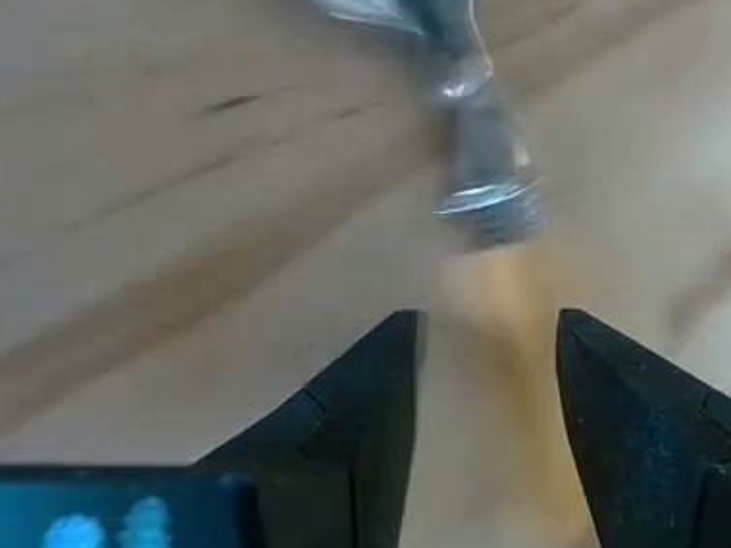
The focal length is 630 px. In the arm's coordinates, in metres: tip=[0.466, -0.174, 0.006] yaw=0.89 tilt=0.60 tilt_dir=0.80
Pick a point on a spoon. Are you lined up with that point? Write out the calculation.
Spoon: at (443, 93)
Going straight down, the gripper lands at: (452, 310)
Gap right in the image ~ -0.003 m
Gap up in the image ~ 0.042 m
Image right, in the arm's axes = (cos(yaw), sin(yaw)) = (cos(0.89), sin(0.89)) = (0.629, 0.777)
Image up, in the arm's axes = (-sin(yaw), cos(yaw)) = (-0.777, 0.629)
Move = gap right * image right + gap up * image up = -0.003 * (0.629, 0.777) + 0.042 * (-0.777, 0.629) = (-0.035, 0.024) m
New position = tip + move = (0.466, -0.174) + (-0.035, 0.024) = (0.431, -0.150) m
Length of the move = sqrt((-0.035)**2 + 0.024**2) = 0.042 m
Lined up (within 0.02 m)? 0.042 >= 0.02, so no
